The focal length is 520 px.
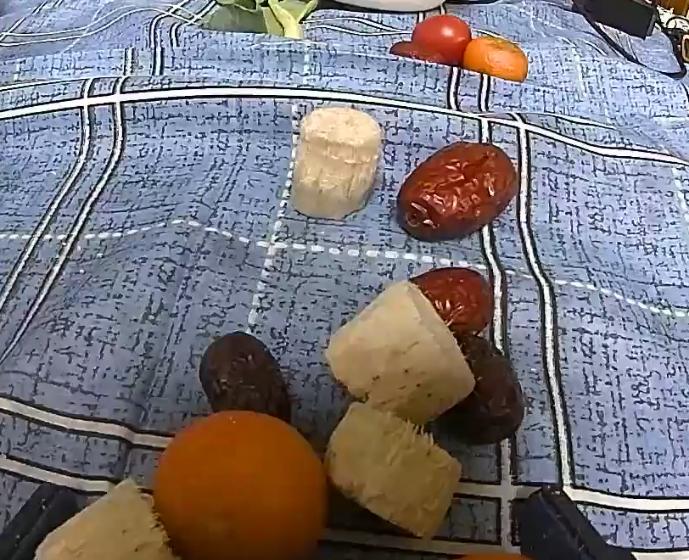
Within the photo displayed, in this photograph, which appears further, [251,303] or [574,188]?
[574,188]

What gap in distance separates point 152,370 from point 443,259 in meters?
0.09

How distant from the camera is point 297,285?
0.15 meters

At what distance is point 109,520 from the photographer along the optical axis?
7.7cm

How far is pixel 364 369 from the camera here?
0.340 feet

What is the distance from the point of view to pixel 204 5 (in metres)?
0.31

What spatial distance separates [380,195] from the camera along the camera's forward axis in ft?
0.59

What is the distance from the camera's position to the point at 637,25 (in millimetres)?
363

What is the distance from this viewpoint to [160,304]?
0.14 m

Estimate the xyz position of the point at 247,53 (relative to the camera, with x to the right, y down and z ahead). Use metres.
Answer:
(-0.044, -0.109, 0.230)

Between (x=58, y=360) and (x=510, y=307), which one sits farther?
(x=510, y=307)

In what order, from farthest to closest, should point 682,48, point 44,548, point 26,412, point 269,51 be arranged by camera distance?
point 682,48 → point 269,51 → point 26,412 → point 44,548

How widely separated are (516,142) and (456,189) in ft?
0.15

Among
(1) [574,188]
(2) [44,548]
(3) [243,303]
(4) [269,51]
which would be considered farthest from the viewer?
(4) [269,51]

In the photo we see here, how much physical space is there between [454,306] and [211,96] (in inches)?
4.88

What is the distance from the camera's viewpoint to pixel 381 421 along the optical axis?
0.09 meters

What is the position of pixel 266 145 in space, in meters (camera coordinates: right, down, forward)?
(-0.029, -0.051, 0.192)

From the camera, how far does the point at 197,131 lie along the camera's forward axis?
192 mm

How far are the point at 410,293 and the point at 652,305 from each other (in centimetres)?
10.6

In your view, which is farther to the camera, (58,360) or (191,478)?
(58,360)

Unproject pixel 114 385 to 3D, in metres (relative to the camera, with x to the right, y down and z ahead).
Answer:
(-0.058, 0.026, 0.121)

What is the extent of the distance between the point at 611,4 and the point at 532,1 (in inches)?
2.80

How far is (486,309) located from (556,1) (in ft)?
1.30
